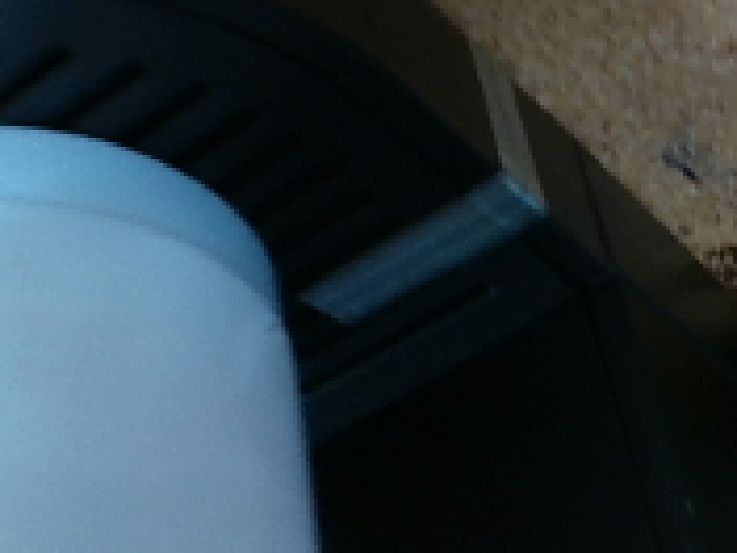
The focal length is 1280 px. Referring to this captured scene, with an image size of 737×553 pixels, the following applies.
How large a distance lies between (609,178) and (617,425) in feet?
0.159

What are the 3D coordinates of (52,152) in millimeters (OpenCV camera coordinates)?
(-33, -13, 137)

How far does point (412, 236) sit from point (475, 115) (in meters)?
0.017

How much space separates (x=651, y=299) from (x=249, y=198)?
0.062 m

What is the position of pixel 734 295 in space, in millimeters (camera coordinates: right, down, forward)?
(66, 3, 226)

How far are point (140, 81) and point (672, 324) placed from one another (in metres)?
0.086

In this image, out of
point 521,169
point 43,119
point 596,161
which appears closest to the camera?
point 43,119

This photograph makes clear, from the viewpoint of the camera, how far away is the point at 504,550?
0.164 m

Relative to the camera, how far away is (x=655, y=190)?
0.205 m

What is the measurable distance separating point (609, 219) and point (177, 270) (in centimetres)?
7.1

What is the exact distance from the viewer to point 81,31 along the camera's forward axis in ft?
0.425

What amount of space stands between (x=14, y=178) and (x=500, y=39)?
0.236ft

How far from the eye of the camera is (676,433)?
0.161 metres

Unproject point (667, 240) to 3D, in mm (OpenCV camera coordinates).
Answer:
(49, -6, 206)

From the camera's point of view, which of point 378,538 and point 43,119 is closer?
point 43,119

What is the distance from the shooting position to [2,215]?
0.133 meters

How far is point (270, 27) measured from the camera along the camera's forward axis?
13.2 cm

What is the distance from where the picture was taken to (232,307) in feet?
0.469

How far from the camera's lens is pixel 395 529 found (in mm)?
177

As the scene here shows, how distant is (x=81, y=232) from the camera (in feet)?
0.440

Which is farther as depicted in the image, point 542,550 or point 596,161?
point 596,161

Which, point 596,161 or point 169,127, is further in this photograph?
point 596,161

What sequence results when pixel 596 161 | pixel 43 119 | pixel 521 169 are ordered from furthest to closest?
pixel 596 161 → pixel 521 169 → pixel 43 119
